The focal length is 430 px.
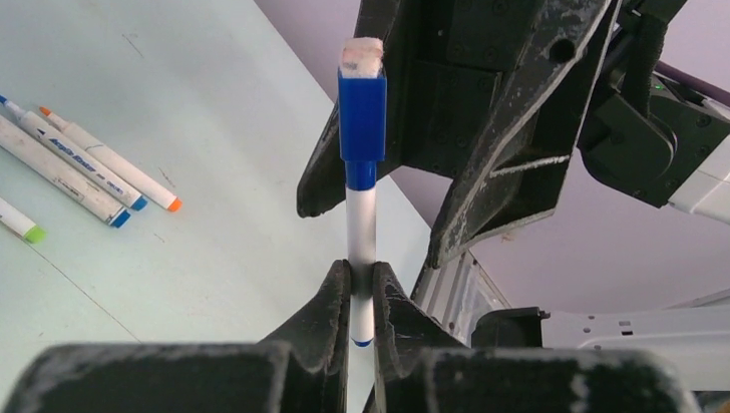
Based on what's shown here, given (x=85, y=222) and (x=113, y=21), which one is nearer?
(x=85, y=222)

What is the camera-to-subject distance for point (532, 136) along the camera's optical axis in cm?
16.8

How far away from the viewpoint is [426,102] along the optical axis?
0.19 metres

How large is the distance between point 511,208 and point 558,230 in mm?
539

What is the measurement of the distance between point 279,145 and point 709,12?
1.664 ft

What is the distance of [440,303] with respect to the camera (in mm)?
578

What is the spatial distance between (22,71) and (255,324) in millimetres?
250

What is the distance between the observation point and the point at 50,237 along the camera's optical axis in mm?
272

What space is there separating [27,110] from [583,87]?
344 mm

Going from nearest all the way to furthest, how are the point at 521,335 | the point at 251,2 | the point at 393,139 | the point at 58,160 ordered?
the point at 393,139 < the point at 58,160 < the point at 521,335 < the point at 251,2

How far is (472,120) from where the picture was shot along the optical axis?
0.611 feet

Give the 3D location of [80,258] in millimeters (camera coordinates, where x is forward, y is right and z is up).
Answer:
(279, -185, -34)

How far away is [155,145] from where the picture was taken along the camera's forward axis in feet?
1.20

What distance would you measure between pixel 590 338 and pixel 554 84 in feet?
0.95

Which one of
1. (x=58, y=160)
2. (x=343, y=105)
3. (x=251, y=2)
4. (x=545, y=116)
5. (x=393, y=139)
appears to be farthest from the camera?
(x=251, y=2)

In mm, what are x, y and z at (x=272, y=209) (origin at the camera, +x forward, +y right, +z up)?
(432, -93, -3)

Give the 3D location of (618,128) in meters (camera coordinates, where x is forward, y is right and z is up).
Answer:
(0.223, 0.132, 0.040)

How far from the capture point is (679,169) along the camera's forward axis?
237 mm

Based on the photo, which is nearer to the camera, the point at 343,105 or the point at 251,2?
the point at 343,105

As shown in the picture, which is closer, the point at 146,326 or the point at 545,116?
the point at 545,116

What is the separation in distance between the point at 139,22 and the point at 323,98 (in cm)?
25.0

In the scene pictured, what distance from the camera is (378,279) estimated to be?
122 millimetres

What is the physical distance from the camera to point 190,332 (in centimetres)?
30.9
